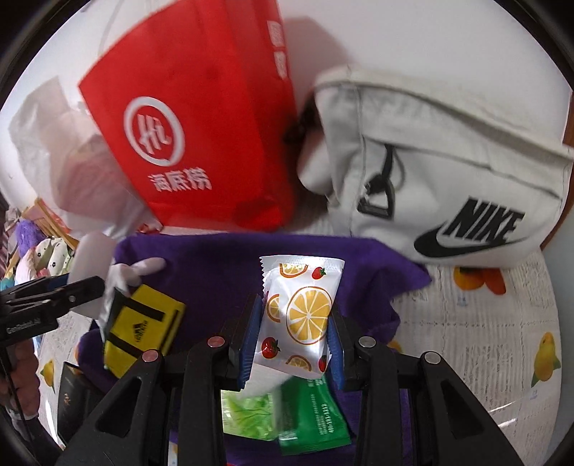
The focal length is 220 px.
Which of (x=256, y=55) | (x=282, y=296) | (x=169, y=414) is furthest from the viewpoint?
(x=256, y=55)

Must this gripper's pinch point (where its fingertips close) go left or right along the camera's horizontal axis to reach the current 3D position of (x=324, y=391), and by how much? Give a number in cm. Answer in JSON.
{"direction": "right", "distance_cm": 2.5}

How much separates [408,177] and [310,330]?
137mm

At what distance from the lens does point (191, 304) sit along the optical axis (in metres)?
0.220

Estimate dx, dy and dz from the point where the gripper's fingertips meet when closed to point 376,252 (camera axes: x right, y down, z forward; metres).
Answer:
(0.074, -0.029, 0.058)

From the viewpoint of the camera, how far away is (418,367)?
0.198 ft

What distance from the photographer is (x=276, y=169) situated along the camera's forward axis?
8.20 inches

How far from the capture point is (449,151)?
0.411 feet

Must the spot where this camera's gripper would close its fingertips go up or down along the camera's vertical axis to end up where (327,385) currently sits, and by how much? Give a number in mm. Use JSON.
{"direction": "down", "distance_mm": 76}

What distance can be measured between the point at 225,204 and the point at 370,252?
0.521 feet

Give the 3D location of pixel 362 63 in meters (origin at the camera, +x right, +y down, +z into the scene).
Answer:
(0.082, -0.210, 0.184)

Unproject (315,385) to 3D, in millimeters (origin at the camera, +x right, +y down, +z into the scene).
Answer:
(19, 113, 149)

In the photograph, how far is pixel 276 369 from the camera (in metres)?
0.101

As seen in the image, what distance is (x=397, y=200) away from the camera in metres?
0.167

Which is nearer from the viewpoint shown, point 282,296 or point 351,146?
point 282,296

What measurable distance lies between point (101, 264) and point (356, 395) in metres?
0.432

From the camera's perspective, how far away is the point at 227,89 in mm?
133

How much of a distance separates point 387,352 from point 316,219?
0.221 meters

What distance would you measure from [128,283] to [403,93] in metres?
0.325

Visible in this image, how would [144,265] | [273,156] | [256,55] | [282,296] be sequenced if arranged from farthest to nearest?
[144,265], [273,156], [256,55], [282,296]

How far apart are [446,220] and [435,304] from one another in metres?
0.087

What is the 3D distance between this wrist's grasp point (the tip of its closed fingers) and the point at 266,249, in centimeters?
10.3

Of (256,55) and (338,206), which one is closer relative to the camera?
(256,55)

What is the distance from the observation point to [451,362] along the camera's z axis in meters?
0.143

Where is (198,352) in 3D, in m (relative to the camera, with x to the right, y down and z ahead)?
(-0.033, 0.038, 0.066)

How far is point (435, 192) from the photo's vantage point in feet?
0.479
